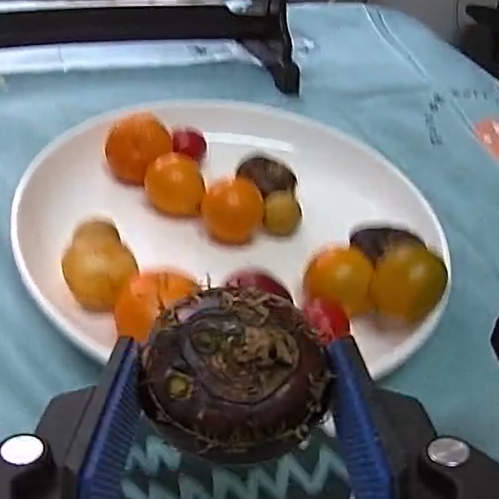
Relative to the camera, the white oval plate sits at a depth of thirty-eight centimetres.
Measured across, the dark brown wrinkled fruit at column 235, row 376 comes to four centimetres.
